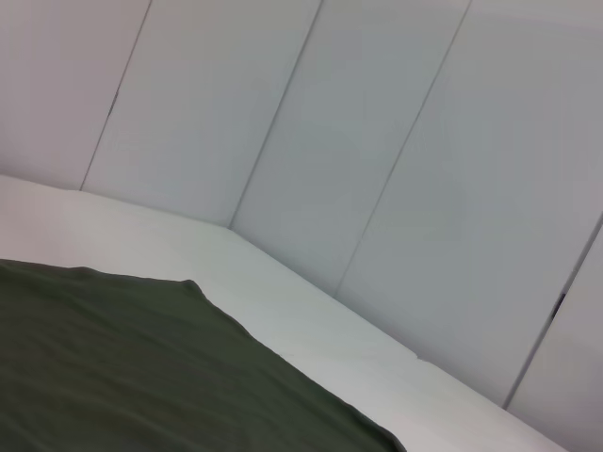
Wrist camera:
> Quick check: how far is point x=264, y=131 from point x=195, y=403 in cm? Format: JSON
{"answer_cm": 87.8}
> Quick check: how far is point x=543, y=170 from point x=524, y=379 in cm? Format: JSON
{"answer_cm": 33.4}
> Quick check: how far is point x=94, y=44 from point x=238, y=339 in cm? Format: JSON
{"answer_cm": 60.5}
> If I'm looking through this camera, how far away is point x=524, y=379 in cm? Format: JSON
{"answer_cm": 89.9}
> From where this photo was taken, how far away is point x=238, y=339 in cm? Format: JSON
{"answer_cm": 67.1}
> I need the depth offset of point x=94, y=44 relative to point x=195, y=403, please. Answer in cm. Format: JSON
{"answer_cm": 49.4}
